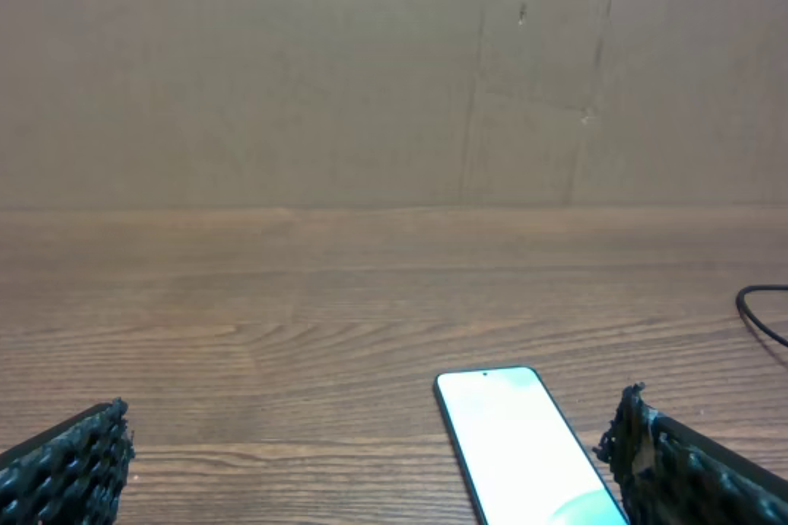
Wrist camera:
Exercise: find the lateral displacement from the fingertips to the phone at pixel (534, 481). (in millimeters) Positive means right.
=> +100
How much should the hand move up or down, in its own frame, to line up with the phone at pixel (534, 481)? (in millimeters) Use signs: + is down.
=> +153
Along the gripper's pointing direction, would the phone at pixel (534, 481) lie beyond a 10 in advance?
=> No.
